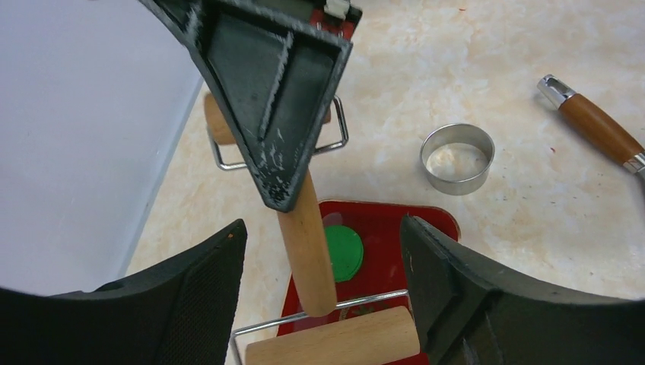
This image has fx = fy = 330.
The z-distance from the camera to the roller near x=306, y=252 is 17.0cm.
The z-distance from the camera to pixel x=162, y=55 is 54.0cm.
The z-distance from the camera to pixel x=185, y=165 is 51.8cm.
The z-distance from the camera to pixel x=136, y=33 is 49.7cm.
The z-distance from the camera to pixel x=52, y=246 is 40.4cm.
